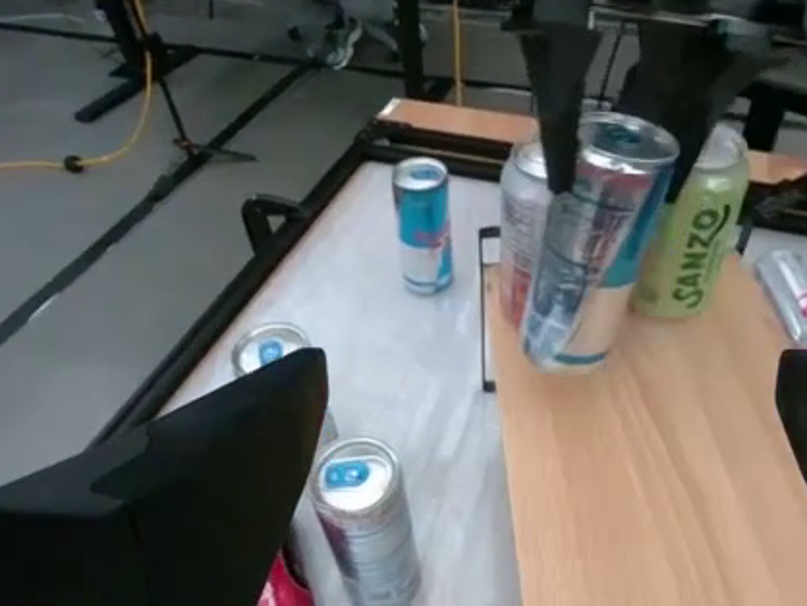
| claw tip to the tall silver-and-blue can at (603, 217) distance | 185 millimeters |
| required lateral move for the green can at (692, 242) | Right |
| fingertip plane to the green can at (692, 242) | 259 millimeters |
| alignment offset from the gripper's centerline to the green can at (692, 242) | Right: 109 millimeters / down: 59 millimeters |
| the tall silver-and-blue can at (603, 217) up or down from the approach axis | Down |
